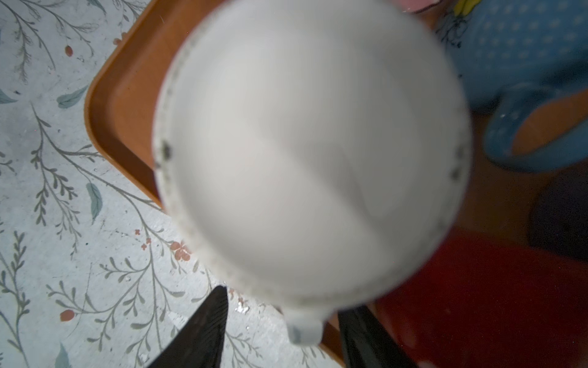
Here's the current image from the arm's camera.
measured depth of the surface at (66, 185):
5.8 in
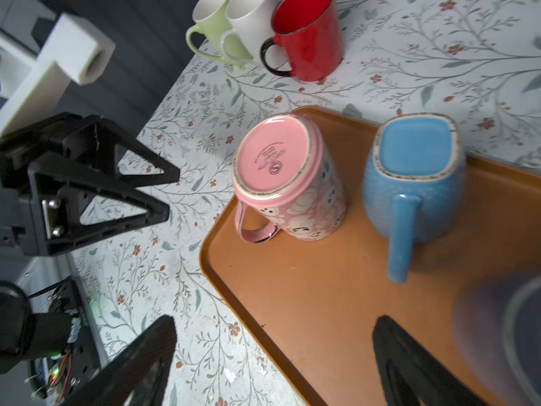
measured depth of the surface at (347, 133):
11.6 in
